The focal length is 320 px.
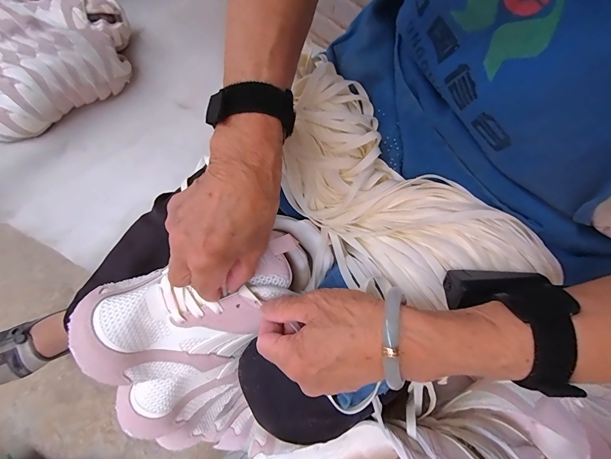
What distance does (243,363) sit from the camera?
296 mm

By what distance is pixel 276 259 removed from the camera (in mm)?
299

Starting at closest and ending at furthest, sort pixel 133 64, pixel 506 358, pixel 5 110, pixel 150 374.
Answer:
pixel 506 358 → pixel 150 374 → pixel 5 110 → pixel 133 64

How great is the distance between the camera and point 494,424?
0.366 m

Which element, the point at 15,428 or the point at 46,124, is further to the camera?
the point at 46,124

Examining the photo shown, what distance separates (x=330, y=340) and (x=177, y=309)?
14.6 centimetres

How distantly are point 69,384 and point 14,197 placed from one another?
43.4 centimetres

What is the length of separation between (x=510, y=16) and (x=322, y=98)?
154 mm

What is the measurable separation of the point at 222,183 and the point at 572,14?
224 mm

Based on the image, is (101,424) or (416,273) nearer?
(416,273)

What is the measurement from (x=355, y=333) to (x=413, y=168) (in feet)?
0.628

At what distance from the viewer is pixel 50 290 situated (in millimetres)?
675

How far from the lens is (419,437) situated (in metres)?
0.294

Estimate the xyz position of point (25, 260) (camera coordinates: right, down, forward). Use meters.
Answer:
(-0.604, 0.067, 0.690)

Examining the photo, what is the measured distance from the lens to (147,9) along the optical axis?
0.891m

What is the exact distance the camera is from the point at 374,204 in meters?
0.316

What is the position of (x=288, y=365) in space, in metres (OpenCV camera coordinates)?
(-0.012, 0.092, 0.216)

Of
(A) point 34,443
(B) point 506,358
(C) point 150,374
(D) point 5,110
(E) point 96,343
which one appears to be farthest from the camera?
(D) point 5,110

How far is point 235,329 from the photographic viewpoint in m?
0.290

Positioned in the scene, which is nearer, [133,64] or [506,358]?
[506,358]

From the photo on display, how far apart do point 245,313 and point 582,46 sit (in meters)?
0.287

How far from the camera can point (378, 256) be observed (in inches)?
11.66

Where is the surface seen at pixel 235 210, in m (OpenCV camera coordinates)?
(-0.048, -0.013, 0.221)
